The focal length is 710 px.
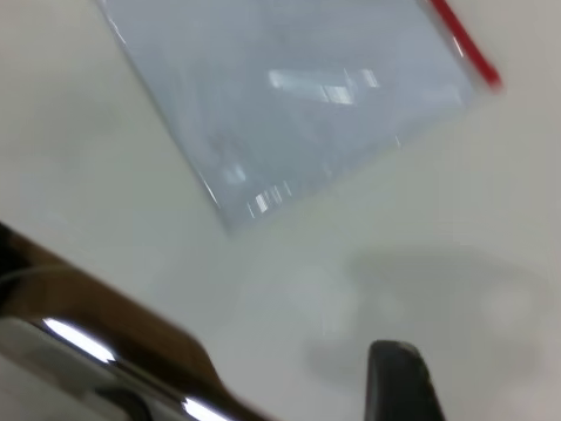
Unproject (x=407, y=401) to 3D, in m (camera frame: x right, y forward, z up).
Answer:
(0.018, 0.104, -0.027)

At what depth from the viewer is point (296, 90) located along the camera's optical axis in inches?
21.84

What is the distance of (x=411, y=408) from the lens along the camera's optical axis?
4.00 inches

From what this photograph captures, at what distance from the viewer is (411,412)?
0.332ft

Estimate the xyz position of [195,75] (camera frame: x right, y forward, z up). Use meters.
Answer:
(-0.068, 0.563, 0.108)

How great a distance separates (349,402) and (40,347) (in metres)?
0.612

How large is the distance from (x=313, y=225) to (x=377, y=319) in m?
0.084

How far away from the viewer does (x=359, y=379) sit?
0.540 meters

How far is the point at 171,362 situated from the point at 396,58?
0.720 metres

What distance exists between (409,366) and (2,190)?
1.710 feet

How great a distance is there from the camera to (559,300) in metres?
0.530

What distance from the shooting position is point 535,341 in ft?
1.740

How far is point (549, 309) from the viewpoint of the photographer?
53.1 cm

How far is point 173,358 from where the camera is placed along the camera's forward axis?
3.672 feet

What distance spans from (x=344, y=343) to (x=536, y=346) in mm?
136

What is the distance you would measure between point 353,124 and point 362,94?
0.024 metres

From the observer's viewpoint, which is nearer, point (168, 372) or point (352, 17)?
point (352, 17)

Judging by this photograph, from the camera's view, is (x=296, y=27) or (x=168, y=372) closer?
(x=296, y=27)

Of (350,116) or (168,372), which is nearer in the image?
(350,116)

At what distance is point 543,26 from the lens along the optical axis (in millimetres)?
542

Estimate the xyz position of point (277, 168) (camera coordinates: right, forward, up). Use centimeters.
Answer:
(-0.2, 55.3, 3.3)
